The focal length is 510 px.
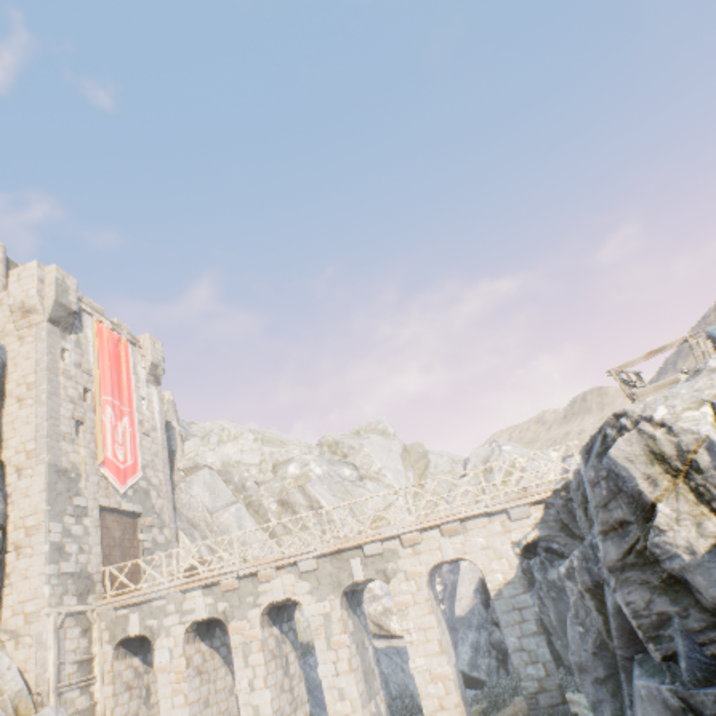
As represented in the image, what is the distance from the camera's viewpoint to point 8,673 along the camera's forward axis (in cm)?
1448

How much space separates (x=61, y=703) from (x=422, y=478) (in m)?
29.2

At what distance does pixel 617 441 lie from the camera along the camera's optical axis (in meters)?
9.76

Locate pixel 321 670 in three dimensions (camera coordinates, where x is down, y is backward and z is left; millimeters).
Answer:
(10305, -16208, 1258)

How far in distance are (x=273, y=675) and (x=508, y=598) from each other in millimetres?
8437

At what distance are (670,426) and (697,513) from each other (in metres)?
1.39

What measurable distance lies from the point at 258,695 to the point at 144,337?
795 inches

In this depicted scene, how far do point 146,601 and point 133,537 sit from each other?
507 centimetres

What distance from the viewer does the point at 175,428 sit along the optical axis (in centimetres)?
3486

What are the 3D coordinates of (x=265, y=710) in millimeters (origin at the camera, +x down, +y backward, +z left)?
(11709, -16081, 3111)

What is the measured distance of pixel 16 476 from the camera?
1858 cm

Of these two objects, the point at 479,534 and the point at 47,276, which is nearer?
the point at 479,534

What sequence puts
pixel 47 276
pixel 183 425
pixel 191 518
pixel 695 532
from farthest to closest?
pixel 183 425
pixel 191 518
pixel 47 276
pixel 695 532

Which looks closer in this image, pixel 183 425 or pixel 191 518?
pixel 191 518

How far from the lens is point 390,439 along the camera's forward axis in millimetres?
43783

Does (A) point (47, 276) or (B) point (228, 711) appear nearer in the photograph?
(B) point (228, 711)

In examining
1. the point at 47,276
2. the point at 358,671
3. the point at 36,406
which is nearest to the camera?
the point at 358,671

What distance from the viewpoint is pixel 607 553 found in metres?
10.5

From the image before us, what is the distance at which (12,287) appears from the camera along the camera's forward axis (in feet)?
71.5

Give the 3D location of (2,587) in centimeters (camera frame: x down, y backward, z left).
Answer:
(834, -1693, 1290)

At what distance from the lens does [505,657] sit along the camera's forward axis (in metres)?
25.6

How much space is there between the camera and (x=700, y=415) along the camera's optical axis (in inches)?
344

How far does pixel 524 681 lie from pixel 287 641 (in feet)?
28.8
